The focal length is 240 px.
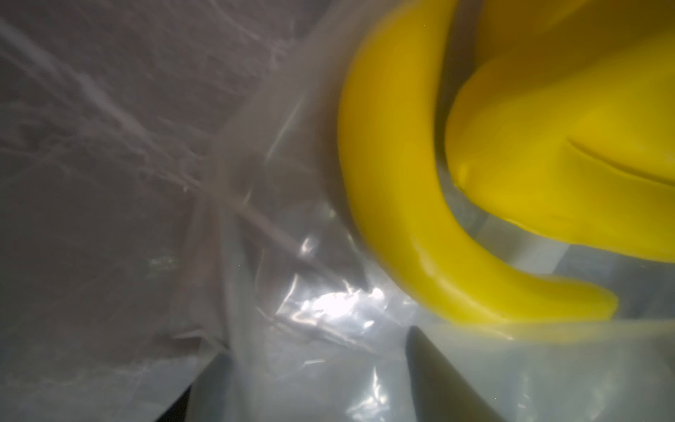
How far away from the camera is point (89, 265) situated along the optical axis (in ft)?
0.246

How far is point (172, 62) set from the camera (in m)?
0.069

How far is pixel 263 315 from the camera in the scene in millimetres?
96

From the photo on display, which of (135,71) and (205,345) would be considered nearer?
(135,71)

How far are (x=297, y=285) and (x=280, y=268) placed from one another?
1.1cm

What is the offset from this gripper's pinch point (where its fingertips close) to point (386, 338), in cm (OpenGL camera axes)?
(2.8, -1.1, -2.4)

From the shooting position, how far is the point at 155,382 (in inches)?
3.57

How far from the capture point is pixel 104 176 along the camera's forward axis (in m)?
0.070

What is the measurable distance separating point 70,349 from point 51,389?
16mm

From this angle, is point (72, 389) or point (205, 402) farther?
point (72, 389)

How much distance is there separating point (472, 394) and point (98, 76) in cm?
13.0

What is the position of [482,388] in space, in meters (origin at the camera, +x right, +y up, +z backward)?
(0.101, -0.113, -0.156)

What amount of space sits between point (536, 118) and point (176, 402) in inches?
4.62

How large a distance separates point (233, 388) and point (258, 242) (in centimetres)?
4.5

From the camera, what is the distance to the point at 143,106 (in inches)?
2.72

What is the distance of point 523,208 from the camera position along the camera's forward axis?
7.8 cm

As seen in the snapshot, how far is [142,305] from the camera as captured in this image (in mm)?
82

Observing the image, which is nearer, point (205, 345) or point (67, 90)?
point (67, 90)

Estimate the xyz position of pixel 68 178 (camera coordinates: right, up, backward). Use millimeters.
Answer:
(-75, 8, -68)

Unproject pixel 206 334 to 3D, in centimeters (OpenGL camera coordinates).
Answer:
(-4.8, -4.6, -9.2)

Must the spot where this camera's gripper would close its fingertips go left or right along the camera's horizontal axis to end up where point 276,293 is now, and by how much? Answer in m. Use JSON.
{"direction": "left", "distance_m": 0.022}

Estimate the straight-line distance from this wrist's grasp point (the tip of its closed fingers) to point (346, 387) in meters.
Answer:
0.043

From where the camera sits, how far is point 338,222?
0.314ft

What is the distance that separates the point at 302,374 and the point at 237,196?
84mm

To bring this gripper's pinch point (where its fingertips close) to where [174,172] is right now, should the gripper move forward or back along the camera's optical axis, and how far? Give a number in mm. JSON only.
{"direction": "back", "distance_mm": 20}
